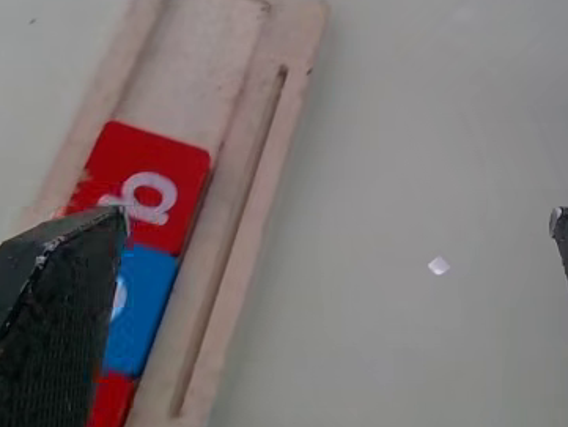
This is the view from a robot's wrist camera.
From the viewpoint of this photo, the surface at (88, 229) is nine centimetres away.
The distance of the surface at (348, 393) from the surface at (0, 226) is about ten centimetres.
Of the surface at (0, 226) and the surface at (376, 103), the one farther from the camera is the surface at (376, 103).
